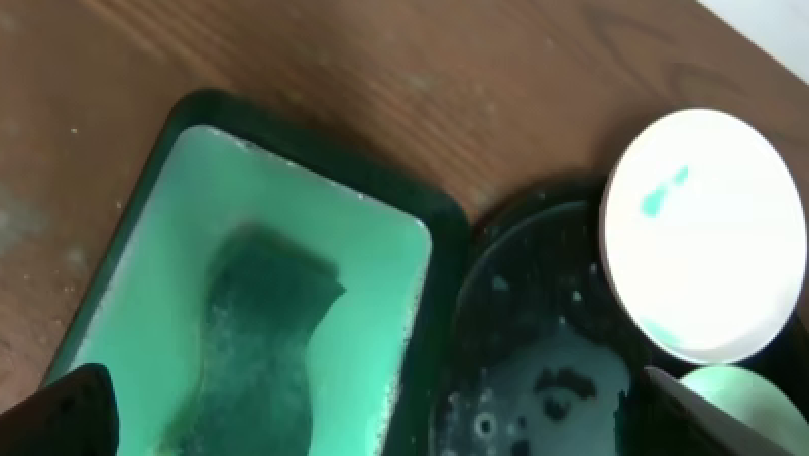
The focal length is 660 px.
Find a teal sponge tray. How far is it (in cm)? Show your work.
Location: (269, 309)
Edges: (96, 279), (424, 429)
Apparent size = √((424 − 96)² + (429 − 279)²) = 361 px
Real size ≈ 20.1 cm
Depth = focal length × real size / apparent size = 660 × 20.1 / 361 = 36.7 cm
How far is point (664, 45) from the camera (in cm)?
58.0
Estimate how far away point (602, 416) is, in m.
0.430
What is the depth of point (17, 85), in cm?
35.6
